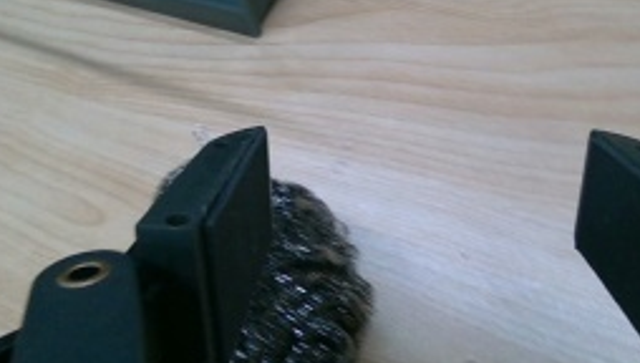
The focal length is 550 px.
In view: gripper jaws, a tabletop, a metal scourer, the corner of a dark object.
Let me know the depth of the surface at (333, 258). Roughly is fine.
13 centimetres.
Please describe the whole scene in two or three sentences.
Two dark gripper jaws stand open over a pale wooden surface. A shiny, tangled metal scourer sits partly behind the left jaw. The corner of a dark object shows at the top edge of the photo.
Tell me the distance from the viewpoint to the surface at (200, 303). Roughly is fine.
7 centimetres.
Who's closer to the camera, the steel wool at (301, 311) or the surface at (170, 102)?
The steel wool at (301, 311).
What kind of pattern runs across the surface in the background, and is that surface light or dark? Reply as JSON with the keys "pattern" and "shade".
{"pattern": "wood grain", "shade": "light"}
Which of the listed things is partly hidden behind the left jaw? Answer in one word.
Scourer
